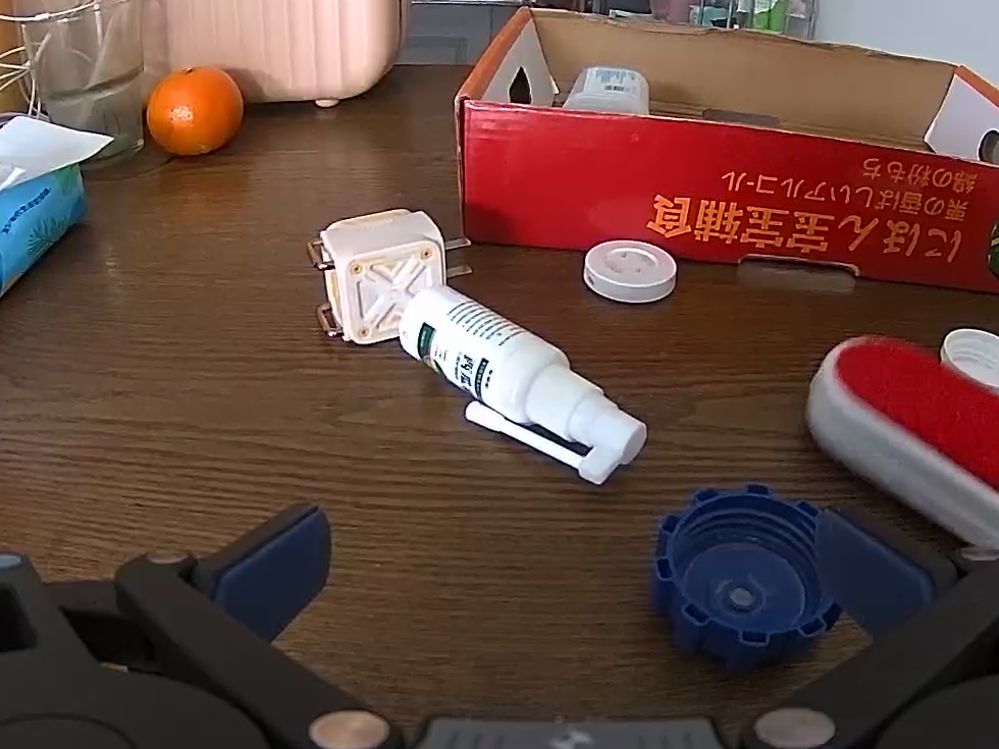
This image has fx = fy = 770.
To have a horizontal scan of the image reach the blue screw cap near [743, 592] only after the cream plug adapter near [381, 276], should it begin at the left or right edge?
Left.

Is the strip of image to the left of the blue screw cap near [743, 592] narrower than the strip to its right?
No.

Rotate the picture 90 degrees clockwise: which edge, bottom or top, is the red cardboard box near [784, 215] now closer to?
Bottom.

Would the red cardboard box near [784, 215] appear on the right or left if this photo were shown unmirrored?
Right.

